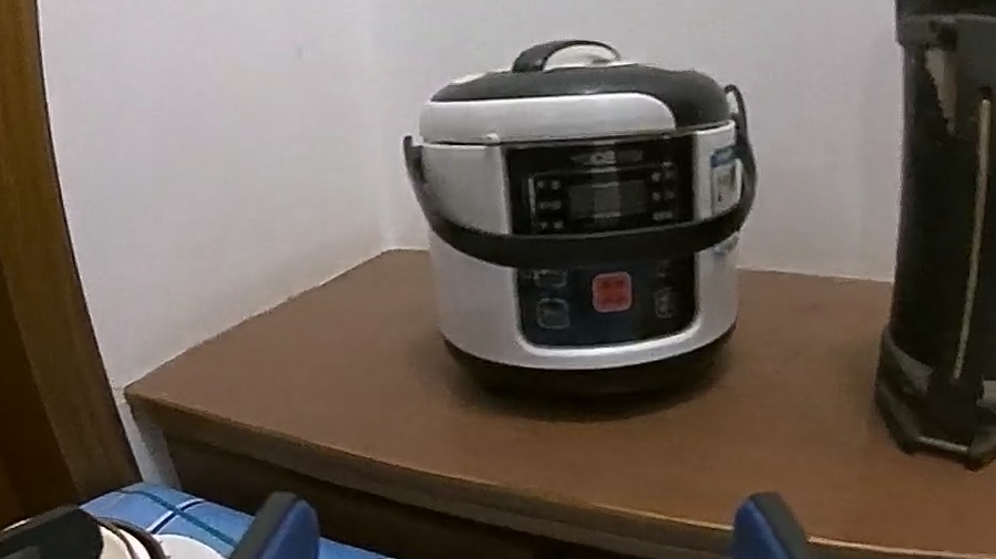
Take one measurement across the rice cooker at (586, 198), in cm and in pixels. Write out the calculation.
Real span ≈ 21.7 cm
Endpoints: (557, 41), (622, 390)
Span in pixels = √((622 - 557)² + (390 - 41)²) = 355 px
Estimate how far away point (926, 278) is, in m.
0.320
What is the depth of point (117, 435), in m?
0.483
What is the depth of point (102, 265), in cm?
46.4
